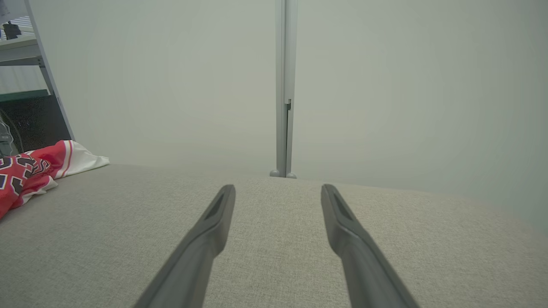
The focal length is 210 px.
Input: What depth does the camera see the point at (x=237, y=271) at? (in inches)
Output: 9.1 inches
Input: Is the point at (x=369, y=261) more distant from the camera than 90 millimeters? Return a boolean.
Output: false
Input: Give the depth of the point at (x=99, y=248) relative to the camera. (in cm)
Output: 26.1 centimeters
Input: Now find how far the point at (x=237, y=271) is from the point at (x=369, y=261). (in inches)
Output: 7.8 inches
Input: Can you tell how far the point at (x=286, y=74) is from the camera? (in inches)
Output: 26.1 inches
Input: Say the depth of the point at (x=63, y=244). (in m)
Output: 0.267 meters
